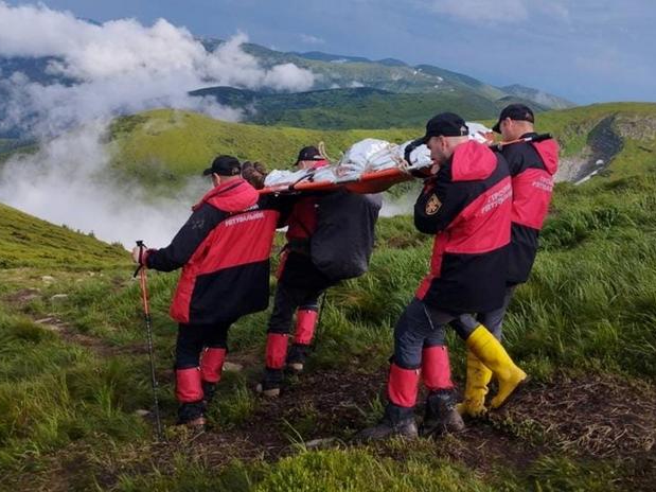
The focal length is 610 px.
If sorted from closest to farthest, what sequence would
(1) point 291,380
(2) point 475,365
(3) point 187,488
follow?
(3) point 187,488, (2) point 475,365, (1) point 291,380

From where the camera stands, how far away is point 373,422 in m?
5.68

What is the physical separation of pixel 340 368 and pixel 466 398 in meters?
1.98

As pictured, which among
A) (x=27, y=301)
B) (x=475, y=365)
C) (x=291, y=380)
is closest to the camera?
(x=475, y=365)

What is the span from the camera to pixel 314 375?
7.30m

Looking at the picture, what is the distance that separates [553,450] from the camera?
4734mm

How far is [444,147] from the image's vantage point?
4.81 metres

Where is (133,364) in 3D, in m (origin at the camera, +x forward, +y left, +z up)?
(8.14, 2.59, -1.57)

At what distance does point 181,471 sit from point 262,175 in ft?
11.2

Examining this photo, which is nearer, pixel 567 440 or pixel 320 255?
pixel 567 440

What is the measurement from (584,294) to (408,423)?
302 centimetres

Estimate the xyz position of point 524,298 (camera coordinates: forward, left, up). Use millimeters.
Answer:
(7613, -2458, -657)

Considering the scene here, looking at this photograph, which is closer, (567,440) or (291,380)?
(567,440)

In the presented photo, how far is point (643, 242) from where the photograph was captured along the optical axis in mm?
8412

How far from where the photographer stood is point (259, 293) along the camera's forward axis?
6.61 m

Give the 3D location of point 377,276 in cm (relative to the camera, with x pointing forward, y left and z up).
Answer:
(975, -80, -48)

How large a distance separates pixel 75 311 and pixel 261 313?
5.74 meters

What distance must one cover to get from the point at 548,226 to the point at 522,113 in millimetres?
6546

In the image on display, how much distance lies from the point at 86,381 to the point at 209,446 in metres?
2.32

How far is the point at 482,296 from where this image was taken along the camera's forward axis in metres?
4.95

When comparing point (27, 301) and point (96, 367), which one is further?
point (27, 301)

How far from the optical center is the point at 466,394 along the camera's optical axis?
18.7 feet

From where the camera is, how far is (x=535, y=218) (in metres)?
5.79
